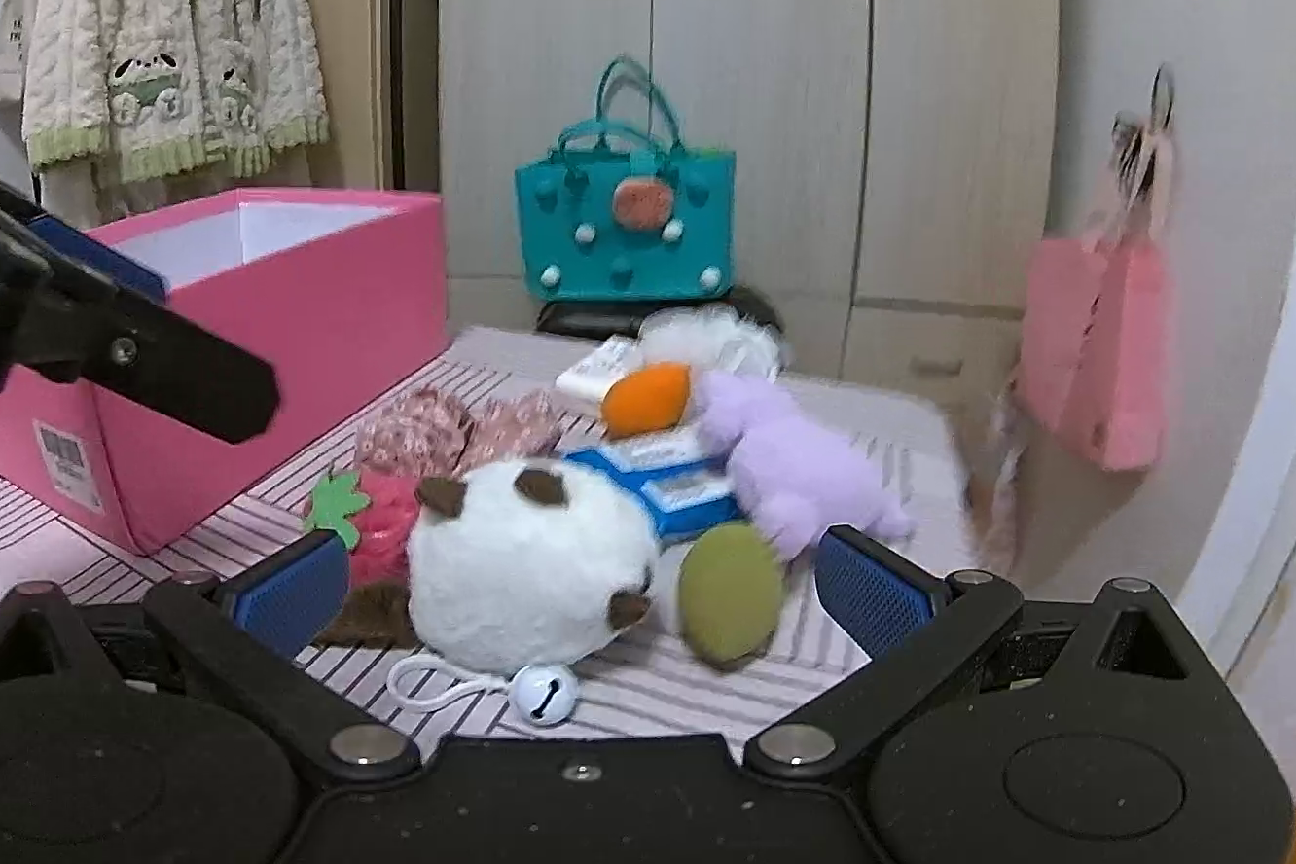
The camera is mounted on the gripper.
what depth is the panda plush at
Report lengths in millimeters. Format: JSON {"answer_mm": 207}
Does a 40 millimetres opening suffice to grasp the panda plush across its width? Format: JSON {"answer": false}
